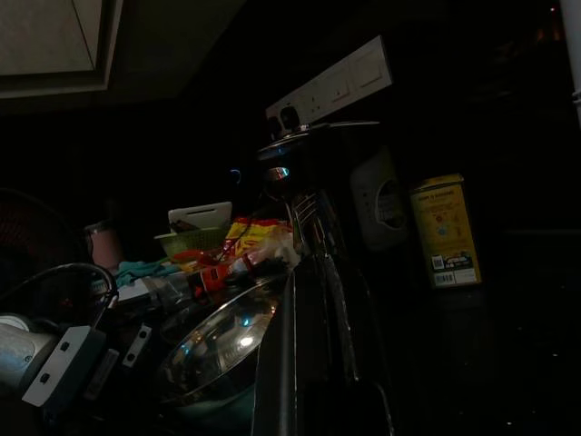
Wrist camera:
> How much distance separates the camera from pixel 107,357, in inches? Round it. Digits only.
11
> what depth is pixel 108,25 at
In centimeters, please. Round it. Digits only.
74
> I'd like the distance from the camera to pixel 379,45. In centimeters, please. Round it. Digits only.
61
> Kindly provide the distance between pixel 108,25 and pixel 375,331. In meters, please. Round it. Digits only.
0.87
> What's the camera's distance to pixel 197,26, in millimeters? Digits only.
801
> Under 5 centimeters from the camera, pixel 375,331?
no
